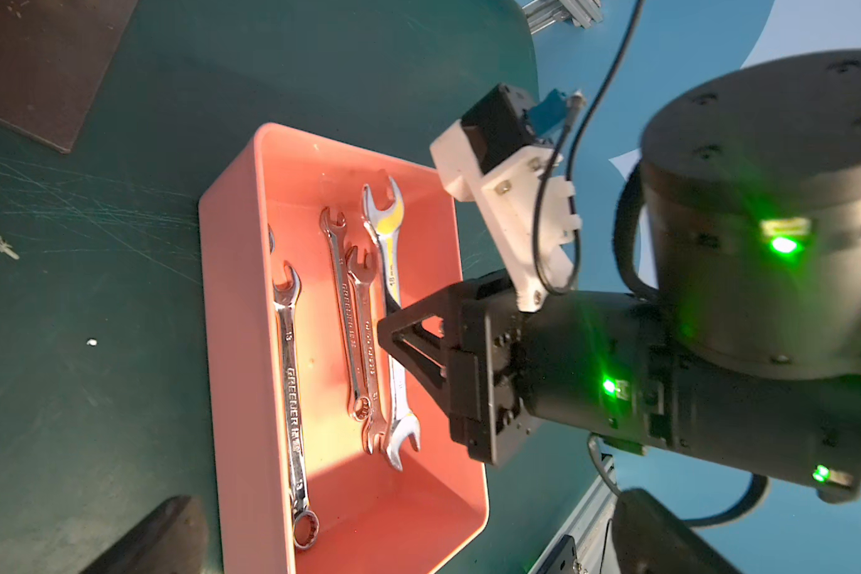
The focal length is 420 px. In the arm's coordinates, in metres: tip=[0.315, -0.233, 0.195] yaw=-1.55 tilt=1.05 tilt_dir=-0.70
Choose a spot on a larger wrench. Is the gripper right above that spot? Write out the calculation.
Larger wrench: at (286, 291)
Where the gripper would land: (138, 410)
Error right in the image: about 0.075 m
Error up in the image: about 0.062 m
Image right, in the arm's axes = (cos(yaw), sin(yaw)) = (cos(-1.55), sin(-1.55)) = (0.021, -1.000)
Image up, in the arm's axes = (-sin(yaw), cos(yaw)) = (1.000, 0.021)
Move = error right * image right + error up * image up = 0.075 * (0.021, -1.000) + 0.062 * (1.000, 0.021) = (0.064, -0.074) m
Target = tip + move = (0.315, -0.233) + (0.064, -0.074) = (0.379, -0.307) m
Distance to move = sqrt(0.064^2 + (-0.074)^2) = 0.098 m
Lined up (within 0.02 m)? 0.098 >= 0.02, so no
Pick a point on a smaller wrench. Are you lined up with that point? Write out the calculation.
Smaller wrench: at (361, 272)
Where the gripper would land: (138, 410)
Error right in the image: about 0.142 m
Error up in the image: about 0.083 m
Image right, in the arm's axes = (cos(yaw), sin(yaw)) = (cos(-1.55), sin(-1.55)) = (0.021, -1.000)
Image up, in the arm's axes = (-sin(yaw), cos(yaw)) = (1.000, 0.021)
Move = error right * image right + error up * image up = 0.142 * (0.021, -1.000) + 0.083 * (1.000, 0.021) = (0.086, -0.140) m
Target = tip + move = (0.315, -0.233) + (0.086, -0.140) = (0.401, -0.373) m
Distance to move = sqrt(0.086^2 + (-0.140)^2) = 0.164 m
Lined up (within 0.02 m)? 0.164 >= 0.02, so no
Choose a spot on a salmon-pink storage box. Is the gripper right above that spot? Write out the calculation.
Salmon-pink storage box: at (399, 521)
Where the gripper would land: (138, 410)
Error right in the image: about 0.158 m
Error up in the image: about -0.078 m
Image right, in the arm's axes = (cos(yaw), sin(yaw)) = (cos(-1.55), sin(-1.55)) = (0.021, -1.000)
Image up, in the arm's axes = (-sin(yaw), cos(yaw)) = (1.000, 0.021)
Move = error right * image right + error up * image up = 0.158 * (0.021, -1.000) + (-0.078) * (1.000, 0.021) = (-0.075, -0.160) m
Target = tip + move = (0.315, -0.233) + (-0.075, -0.160) = (0.240, -0.393) m
Distance to move = sqrt((-0.075)^2 + (-0.160)^2) = 0.177 m
Lined up (within 0.02 m)? 0.177 >= 0.02, so no
